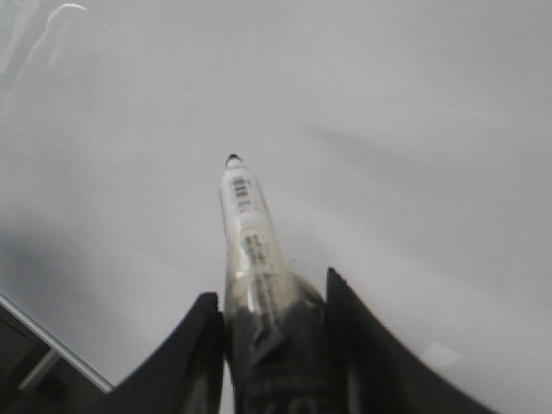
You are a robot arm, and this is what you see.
the camera and point 428,245 less than 16 cm apart?
[A] No
[B] Yes
[A] No
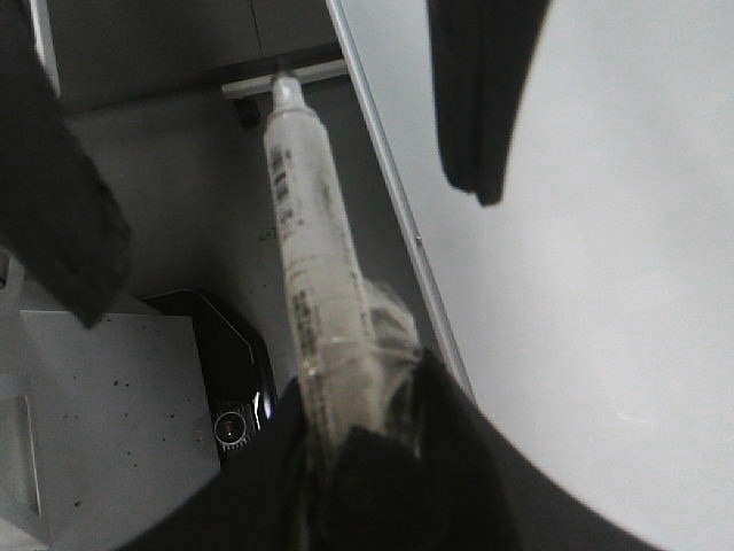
the camera and point 373,95 less than 21 cm apart?
[A] Yes
[B] No
[B] No
